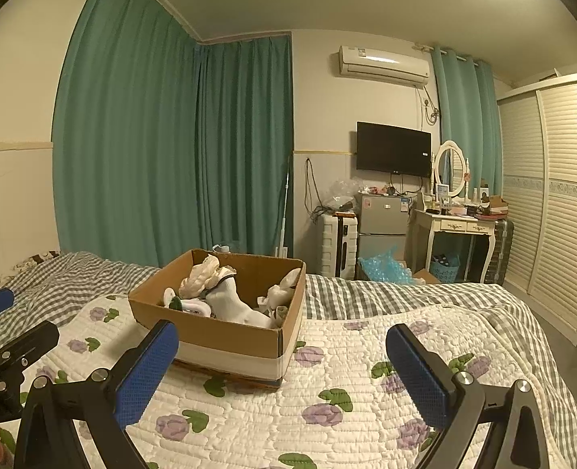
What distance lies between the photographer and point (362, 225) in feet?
5.942

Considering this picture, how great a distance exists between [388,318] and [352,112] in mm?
2076

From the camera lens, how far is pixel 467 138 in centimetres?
184.8

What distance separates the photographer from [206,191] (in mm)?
2255

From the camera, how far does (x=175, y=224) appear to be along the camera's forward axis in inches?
73.55

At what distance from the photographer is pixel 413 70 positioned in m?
1.717

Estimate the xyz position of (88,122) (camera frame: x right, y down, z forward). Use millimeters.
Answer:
(-1009, -596, 859)

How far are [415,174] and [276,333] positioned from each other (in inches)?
87.33

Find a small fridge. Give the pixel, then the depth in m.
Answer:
(383, 226), 1.807 m

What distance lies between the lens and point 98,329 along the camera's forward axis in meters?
0.342

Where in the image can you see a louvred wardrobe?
(557, 190)

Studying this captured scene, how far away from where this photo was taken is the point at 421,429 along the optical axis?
19.0 cm

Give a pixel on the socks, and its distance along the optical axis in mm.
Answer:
(229, 298), 337 mm

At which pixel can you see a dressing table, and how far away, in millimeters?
(461, 226), 1684 millimeters

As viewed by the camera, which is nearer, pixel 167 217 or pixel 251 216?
pixel 167 217

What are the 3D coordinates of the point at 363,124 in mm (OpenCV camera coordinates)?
(651, -965, 1950)

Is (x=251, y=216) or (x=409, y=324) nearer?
(x=409, y=324)

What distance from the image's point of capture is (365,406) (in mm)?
245

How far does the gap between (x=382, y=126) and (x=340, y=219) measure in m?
0.974

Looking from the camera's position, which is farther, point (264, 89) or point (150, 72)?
point (264, 89)

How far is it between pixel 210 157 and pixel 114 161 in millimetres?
1162
